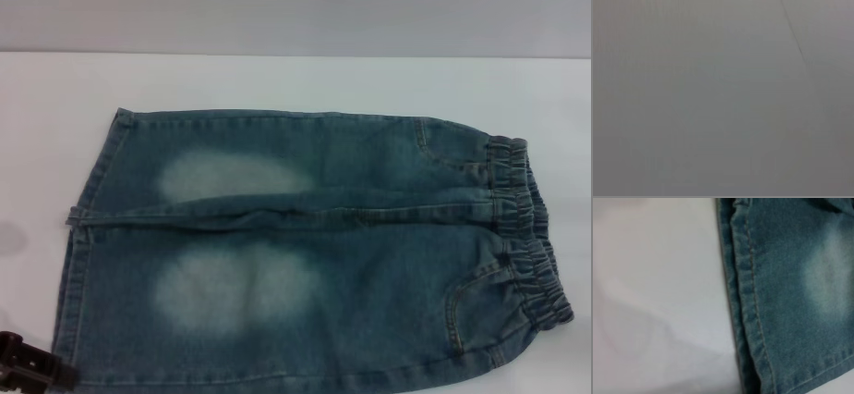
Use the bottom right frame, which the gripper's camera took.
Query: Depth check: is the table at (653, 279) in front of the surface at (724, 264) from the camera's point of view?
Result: yes
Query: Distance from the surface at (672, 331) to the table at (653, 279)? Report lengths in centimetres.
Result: 3.3 cm
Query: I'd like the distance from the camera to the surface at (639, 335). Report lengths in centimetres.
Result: 14.2 cm
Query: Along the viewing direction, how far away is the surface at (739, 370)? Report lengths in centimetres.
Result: 19.0 cm
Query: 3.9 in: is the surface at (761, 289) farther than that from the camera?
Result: yes
